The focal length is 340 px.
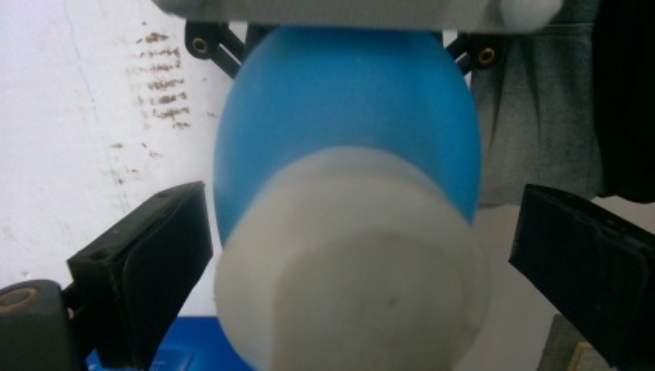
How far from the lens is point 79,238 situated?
309 mm

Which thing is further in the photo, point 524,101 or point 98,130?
point 524,101

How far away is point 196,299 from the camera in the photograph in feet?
1.088

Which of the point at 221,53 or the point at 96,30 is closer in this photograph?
the point at 221,53

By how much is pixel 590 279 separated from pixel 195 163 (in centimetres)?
27.1

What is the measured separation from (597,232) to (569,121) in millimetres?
353

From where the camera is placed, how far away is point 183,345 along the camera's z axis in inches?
12.11

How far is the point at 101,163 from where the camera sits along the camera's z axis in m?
0.284

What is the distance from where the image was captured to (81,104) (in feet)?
0.875

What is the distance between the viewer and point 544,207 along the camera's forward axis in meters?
0.099

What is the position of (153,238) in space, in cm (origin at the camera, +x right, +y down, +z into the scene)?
(-4.4, 1.4, 8.5)

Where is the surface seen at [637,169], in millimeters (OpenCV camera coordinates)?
(337, -18, 362)

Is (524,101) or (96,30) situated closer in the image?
(96,30)

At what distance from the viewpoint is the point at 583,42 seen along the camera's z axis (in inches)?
13.11

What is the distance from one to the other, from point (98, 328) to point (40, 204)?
302 mm

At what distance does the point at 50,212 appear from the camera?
30.0cm

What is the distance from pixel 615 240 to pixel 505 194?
1.210ft

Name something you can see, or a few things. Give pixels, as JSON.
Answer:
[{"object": "broad white cap", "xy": [356, 262]}]
